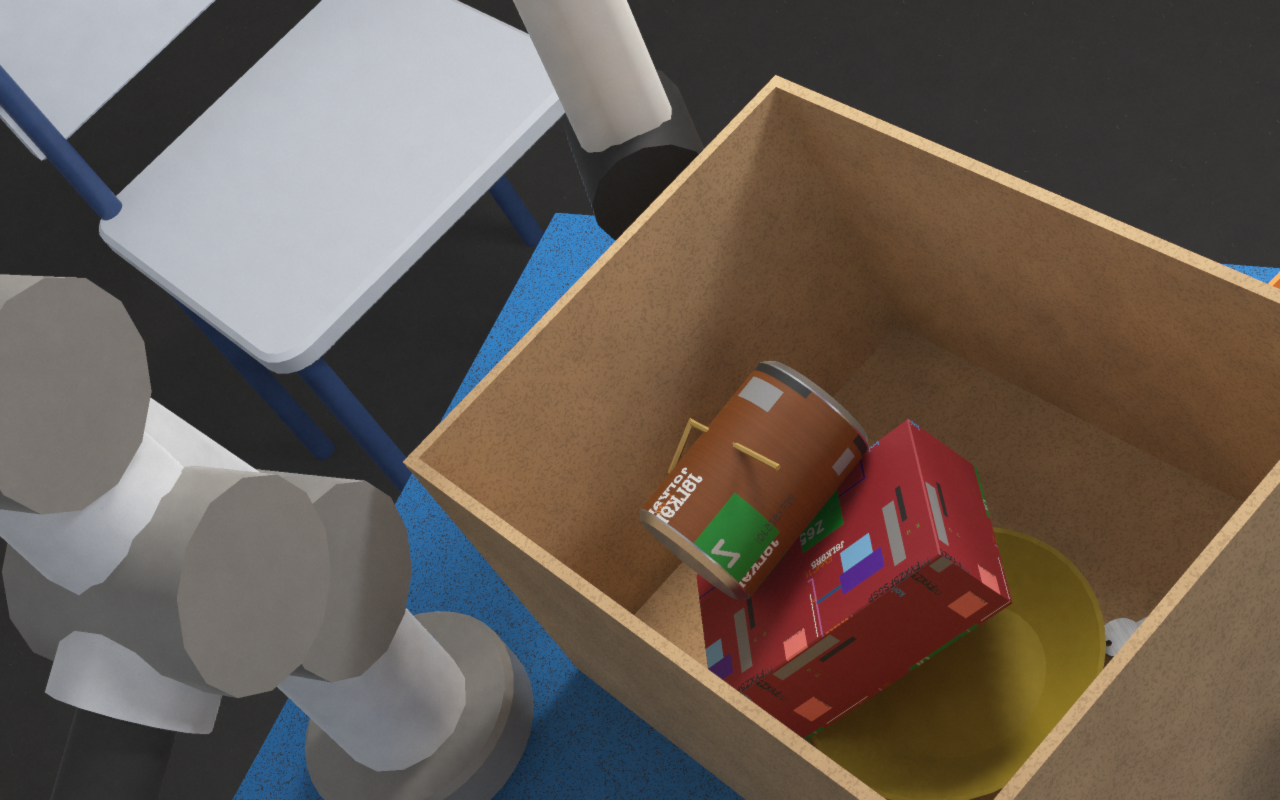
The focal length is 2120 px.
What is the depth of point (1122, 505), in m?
1.18
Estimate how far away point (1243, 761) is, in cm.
97.9
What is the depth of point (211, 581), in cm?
98.5
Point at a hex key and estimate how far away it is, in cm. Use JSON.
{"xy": [735, 446], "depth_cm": 109.6}
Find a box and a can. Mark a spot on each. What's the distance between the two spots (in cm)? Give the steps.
Box: pixel (863, 587), depth ≈ 107.7 cm
Can: pixel (747, 497), depth ≈ 108.9 cm
Offset across the image ≈ 7.4 cm
Depth offset = 108.9 - 107.7 = 1.2 cm
Straight-line distance = sqrt(offset across the image^2 + depth offset^2) = sqrt(7.4^2 + 1.2^2) = 7.5 cm
